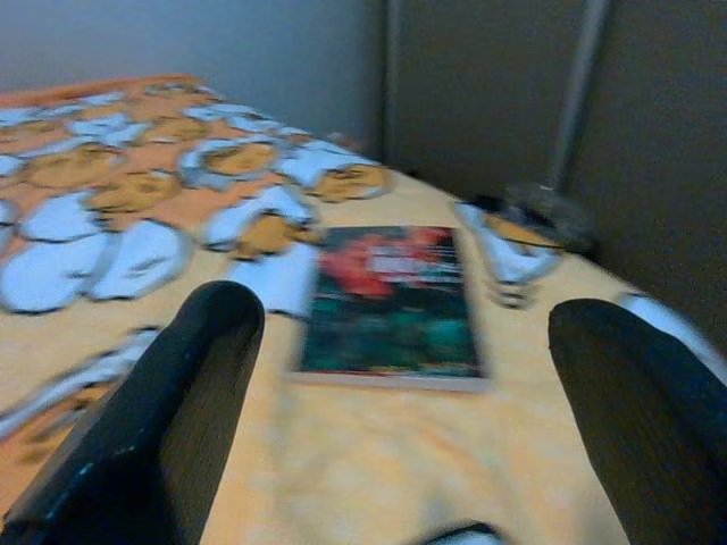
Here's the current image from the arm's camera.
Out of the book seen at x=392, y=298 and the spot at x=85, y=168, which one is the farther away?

spot at x=85, y=168

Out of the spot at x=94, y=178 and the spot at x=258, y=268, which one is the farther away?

spot at x=94, y=178

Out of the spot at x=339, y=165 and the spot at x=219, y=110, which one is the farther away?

spot at x=219, y=110

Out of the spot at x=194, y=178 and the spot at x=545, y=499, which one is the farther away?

spot at x=194, y=178

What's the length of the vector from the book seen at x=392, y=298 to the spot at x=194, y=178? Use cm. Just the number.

37.6

